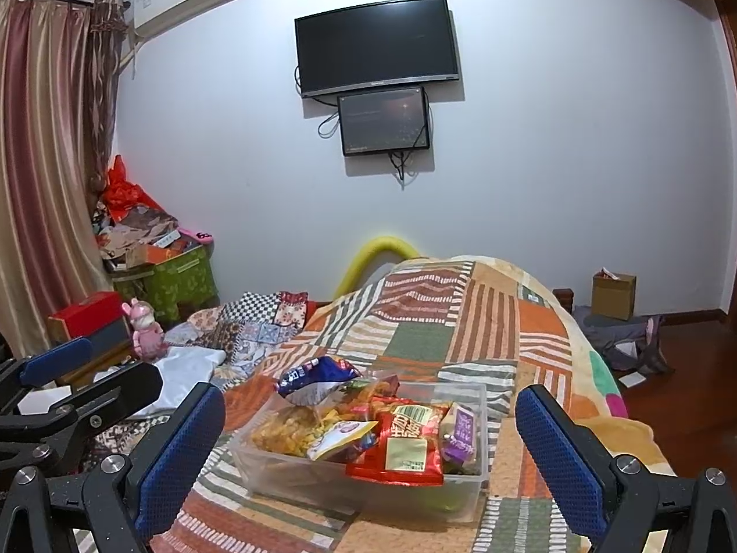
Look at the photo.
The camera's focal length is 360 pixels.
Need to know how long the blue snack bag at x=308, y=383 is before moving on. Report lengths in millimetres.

80 mm, roughly.

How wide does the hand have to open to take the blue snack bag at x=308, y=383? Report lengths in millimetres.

About 44 mm, judging by the image.

